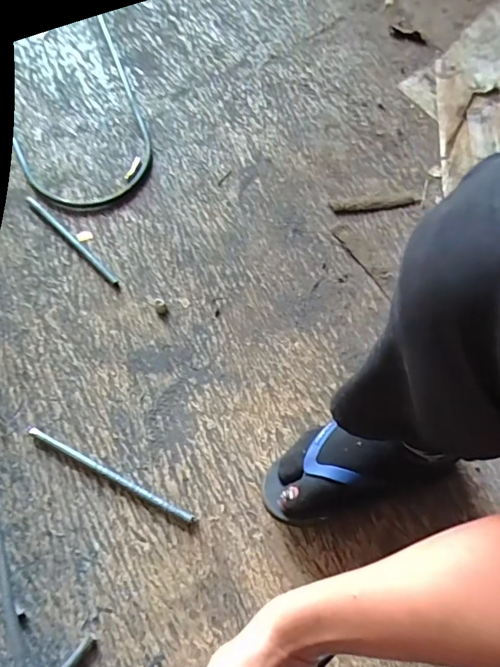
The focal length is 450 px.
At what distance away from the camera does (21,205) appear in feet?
2.549

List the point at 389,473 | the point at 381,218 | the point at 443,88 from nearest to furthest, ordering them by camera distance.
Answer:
the point at 389,473
the point at 381,218
the point at 443,88

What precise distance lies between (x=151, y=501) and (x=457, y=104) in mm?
859

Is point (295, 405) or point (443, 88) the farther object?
point (443, 88)

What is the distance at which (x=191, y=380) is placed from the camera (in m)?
0.643

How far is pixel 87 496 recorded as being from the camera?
0.580 metres

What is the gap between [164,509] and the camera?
1.858 ft

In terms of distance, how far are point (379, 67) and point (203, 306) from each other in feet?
2.079

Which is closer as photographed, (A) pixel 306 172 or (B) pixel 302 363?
(B) pixel 302 363

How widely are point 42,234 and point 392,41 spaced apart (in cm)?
81.5

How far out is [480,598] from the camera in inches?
9.91

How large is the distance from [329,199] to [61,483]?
600mm

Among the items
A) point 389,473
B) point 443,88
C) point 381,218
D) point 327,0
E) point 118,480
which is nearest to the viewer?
point 389,473

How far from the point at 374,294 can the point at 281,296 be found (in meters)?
0.144

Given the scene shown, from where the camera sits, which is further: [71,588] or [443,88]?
[443,88]

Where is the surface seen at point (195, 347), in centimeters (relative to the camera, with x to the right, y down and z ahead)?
(-8.2, 2.1, 66.5)

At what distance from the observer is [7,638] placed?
20.28 inches

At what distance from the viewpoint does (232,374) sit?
647 millimetres

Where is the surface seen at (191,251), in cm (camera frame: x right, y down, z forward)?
(-9.6, -13.3, 73.4)

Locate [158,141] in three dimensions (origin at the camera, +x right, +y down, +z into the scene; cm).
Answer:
(-17.3, -36.3, 84.7)

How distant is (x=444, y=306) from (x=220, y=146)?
723 millimetres

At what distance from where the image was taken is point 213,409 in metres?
0.626

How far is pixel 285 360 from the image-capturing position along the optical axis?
65.3 cm
